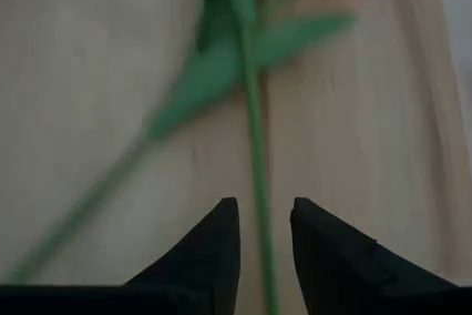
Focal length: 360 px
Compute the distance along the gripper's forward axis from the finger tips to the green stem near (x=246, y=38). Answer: Around 6 cm to go.
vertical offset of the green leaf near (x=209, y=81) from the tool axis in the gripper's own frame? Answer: Shift 3 cm up.
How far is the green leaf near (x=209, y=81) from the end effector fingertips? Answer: Close to 6 cm.
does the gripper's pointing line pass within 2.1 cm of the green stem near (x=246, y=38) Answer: no
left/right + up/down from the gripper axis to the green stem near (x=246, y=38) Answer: The gripper should go 1 cm left and 5 cm up.
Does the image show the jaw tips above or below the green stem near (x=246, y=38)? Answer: The jaw tips appear below the green stem near (x=246, y=38) in the image.
